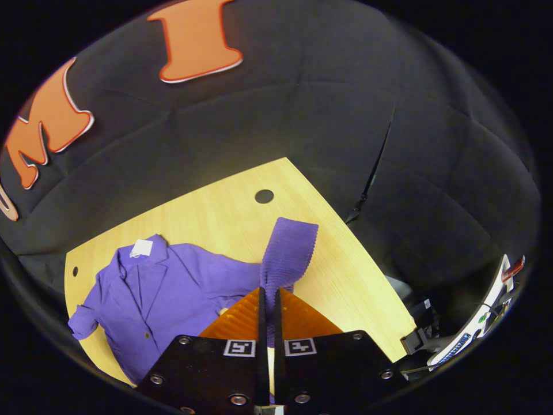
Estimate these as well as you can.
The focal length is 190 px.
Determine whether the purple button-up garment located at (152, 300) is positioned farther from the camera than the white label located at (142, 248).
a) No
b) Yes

a)

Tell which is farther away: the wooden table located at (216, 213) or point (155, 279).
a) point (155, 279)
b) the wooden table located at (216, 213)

b)

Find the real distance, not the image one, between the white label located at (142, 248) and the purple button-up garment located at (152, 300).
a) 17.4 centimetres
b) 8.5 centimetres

a)

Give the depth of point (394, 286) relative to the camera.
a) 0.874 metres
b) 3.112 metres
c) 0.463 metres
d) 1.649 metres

a)

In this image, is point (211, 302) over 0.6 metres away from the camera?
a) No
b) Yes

a)

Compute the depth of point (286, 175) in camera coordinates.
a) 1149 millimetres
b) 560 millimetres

b)

